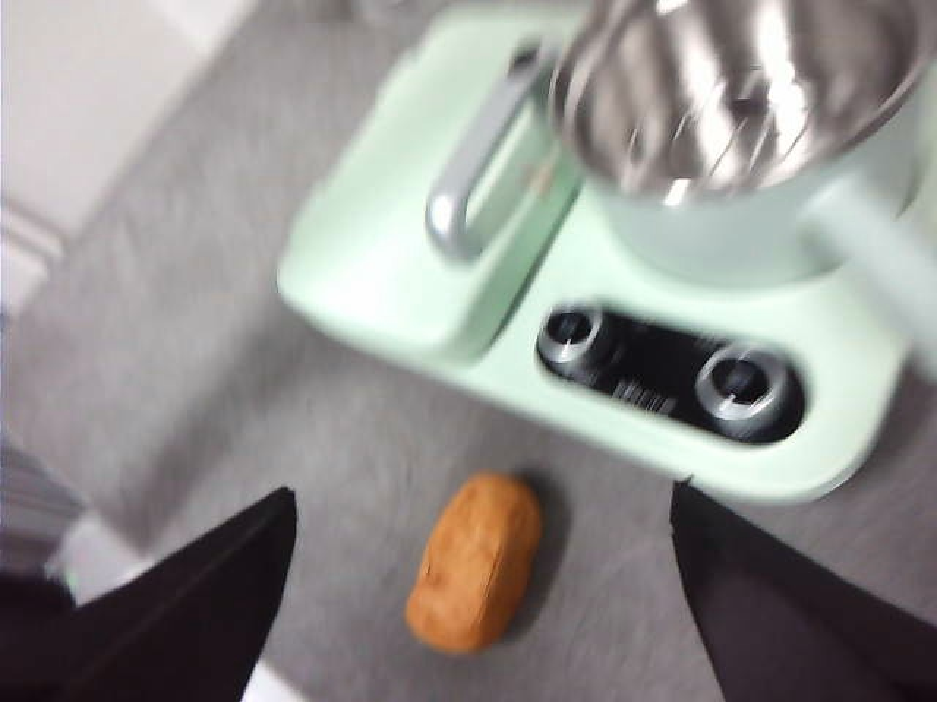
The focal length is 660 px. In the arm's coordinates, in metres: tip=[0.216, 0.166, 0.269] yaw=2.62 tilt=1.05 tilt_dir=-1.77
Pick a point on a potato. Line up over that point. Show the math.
Potato: pixel (473, 576)
Going straight down, the gripper lands at: (736, 677)
Gap right in the image ≈ -0.107 m
Gap up in the image ≈ 0.045 m
Image right, in the arm's axes = (cos(yaw), sin(yaw)) = (cos(2.62), sin(2.62)) = (-0.867, 0.498)
Image up, in the arm's axes = (-sin(yaw), cos(yaw)) = (-0.498, -0.867)
Move = gap right * image right + gap up * image up = -0.107 * (-0.867, 0.498) + 0.045 * (-0.498, -0.867) = (0.070, -0.092) m
Goal = tip + move = (0.216, 0.166) + (0.070, -0.092) = (0.286, 0.074) m
Length of the move = sqrt(0.070^2 + (-0.092)^2) = 0.116 m
Lined up to begin with (within 0.02 m)? 0.116 >= 0.02, so no
